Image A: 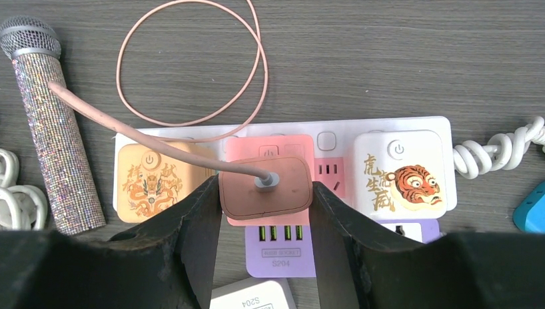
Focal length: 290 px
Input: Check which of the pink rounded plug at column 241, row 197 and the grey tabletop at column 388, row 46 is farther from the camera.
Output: the grey tabletop
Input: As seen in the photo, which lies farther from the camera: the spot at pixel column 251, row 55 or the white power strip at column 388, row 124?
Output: the spot at pixel column 251, row 55
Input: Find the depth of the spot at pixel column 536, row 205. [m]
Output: approx. 0.235 metres
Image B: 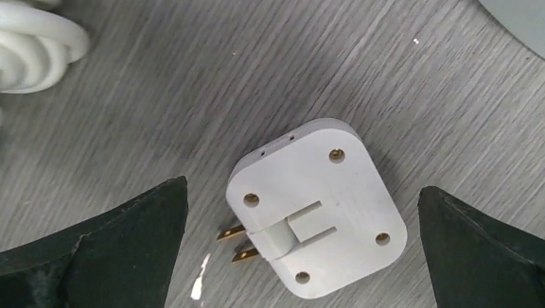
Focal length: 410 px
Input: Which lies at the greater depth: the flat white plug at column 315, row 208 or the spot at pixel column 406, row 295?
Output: the spot at pixel column 406, row 295
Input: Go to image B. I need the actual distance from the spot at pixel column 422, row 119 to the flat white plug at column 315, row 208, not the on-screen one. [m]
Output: approx. 0.055 metres
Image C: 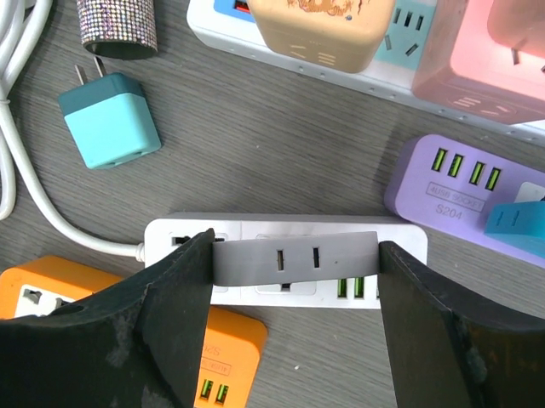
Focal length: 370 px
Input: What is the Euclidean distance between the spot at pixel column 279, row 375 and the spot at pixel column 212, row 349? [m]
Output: approx. 0.058 metres
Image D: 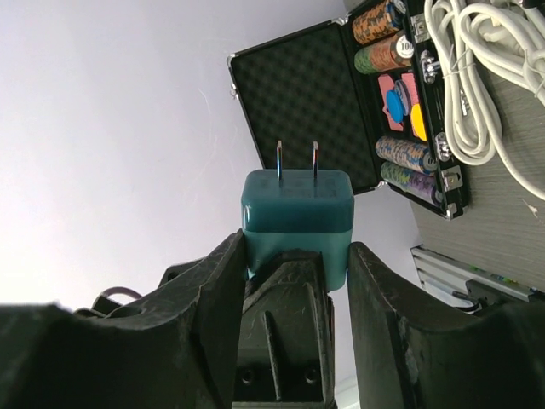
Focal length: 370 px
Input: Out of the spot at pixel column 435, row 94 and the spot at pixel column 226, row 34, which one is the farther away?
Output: the spot at pixel column 226, row 34
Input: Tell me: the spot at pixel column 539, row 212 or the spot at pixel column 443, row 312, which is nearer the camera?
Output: the spot at pixel column 443, row 312
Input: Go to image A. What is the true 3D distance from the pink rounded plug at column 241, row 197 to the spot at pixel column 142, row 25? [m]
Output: approx. 0.279 metres
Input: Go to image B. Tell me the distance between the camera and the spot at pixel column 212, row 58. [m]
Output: approx. 0.155 metres
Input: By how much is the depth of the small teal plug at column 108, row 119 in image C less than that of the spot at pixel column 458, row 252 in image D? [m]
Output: 0.331 metres
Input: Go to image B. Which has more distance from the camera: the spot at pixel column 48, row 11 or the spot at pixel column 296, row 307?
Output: the spot at pixel column 296, row 307
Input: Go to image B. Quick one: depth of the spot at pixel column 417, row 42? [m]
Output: approx. 0.148 metres
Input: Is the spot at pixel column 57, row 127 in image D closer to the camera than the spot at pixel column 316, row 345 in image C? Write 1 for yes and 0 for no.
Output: 0
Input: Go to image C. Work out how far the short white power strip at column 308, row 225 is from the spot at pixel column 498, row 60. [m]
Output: approx. 0.117 metres
